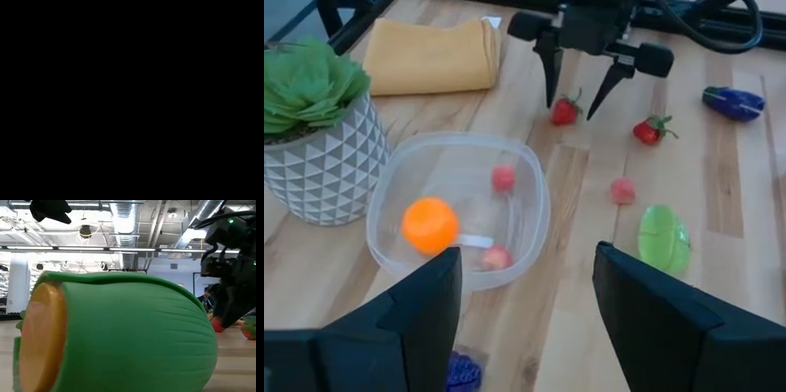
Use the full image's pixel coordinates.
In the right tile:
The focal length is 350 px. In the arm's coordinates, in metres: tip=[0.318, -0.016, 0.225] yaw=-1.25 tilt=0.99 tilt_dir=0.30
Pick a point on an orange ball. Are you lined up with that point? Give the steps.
Orange ball: pixel (429, 224)
Spot straight below the gripper: (495, 386)
Offset right in the picture ≈ -0.063 m
Offset up in the picture ≈ 0.126 m
Picture right, in the arm's axes = (cos(yaw), sin(yaw)) = (cos(-1.25), sin(-1.25)) = (0.315, -0.949)
Picture up, in the arm's axes = (-sin(yaw), cos(yaw)) = (0.949, 0.315)
Move = offset right · picture right + offset up · picture up = -0.063 · (0.315, -0.949) + 0.126 · (0.949, 0.315) = (0.100, 0.099) m
Goal = tip + move = (0.318, -0.016) + (0.100, 0.099) = (0.418, 0.083) m
Distance to move = √(0.100² + 0.099²) = 0.141 m
Lined up (within 0.02 m)? 0.141 ≥ 0.02, so no
